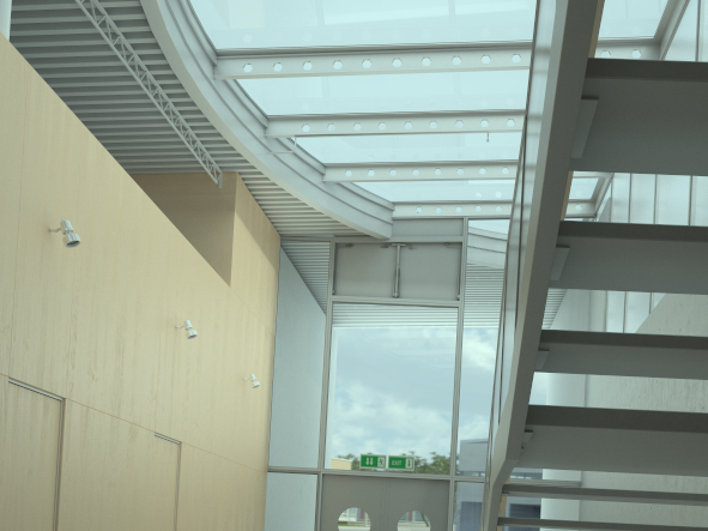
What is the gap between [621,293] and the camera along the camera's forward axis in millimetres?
12298

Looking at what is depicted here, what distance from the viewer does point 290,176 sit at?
13.6m

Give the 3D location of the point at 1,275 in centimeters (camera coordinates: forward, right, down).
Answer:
(681, -222, 9)

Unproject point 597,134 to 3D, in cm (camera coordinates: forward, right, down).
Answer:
(232, 53, -28)

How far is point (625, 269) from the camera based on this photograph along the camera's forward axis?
8.91ft

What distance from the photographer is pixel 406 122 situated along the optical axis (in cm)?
1301

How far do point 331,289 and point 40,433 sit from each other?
8.73 metres

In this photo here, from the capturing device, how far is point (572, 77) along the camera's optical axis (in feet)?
6.54

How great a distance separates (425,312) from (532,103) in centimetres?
1223

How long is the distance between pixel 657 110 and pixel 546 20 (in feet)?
2.52

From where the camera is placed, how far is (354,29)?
10.7 metres

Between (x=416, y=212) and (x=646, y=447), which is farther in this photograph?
(x=416, y=212)

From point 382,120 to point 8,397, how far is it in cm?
693

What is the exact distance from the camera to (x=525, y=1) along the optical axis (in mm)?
10166

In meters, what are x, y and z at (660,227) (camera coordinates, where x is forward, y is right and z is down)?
(2.47, 0.73, -0.09)

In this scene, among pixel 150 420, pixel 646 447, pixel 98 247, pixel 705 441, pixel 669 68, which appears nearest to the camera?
pixel 669 68

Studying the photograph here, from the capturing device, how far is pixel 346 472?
15.0m

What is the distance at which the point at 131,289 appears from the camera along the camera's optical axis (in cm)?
926

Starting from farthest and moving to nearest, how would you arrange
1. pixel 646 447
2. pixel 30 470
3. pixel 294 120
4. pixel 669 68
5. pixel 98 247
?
pixel 294 120 → pixel 98 247 → pixel 30 470 → pixel 646 447 → pixel 669 68

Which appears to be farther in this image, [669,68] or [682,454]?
[682,454]

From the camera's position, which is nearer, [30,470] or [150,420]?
[30,470]

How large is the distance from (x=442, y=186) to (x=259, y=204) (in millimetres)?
2654

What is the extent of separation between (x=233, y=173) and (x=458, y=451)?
512 cm
